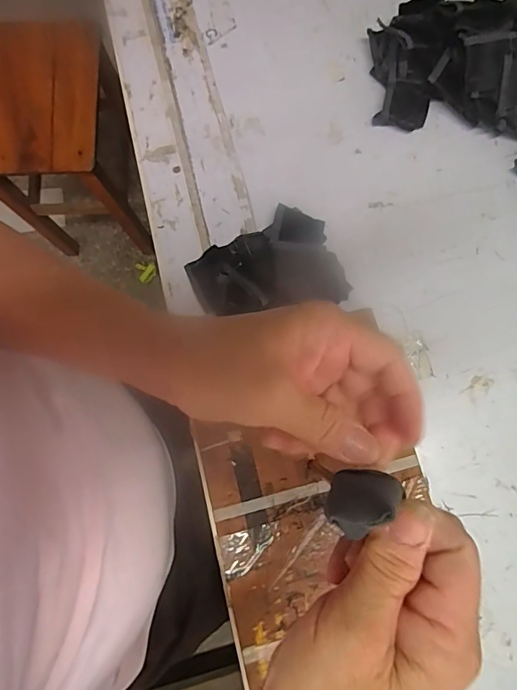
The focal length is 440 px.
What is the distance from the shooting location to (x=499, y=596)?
14.43 inches

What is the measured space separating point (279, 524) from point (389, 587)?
0.721 ft

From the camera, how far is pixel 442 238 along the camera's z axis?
415mm

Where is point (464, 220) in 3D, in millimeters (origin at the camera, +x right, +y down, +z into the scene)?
(208, -126, 419)

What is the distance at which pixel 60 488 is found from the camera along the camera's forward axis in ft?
0.94

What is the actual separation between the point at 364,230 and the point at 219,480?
0.873ft

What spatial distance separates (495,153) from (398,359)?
36.7cm

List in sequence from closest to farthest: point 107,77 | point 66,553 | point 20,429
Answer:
point 20,429, point 66,553, point 107,77

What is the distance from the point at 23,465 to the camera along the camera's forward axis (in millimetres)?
251

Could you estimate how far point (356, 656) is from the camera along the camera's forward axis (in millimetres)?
152

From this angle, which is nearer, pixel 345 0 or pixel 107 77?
pixel 345 0

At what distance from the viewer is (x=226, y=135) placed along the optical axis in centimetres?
44.6

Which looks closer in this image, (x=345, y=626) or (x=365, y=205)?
(x=345, y=626)

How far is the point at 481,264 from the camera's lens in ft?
1.35

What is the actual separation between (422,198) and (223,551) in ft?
1.24

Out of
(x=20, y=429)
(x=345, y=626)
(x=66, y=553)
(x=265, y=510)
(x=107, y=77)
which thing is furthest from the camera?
(x=107, y=77)

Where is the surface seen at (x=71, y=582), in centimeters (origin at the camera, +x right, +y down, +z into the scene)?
(-11.6, 14.8, 29.4)

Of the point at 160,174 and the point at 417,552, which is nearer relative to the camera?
the point at 417,552

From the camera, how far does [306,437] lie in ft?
0.60

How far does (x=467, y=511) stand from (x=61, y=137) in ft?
2.80

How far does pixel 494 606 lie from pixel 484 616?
12 mm

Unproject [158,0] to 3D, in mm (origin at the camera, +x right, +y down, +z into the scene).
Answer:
(-112, -388, 480)

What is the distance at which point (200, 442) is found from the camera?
382 mm
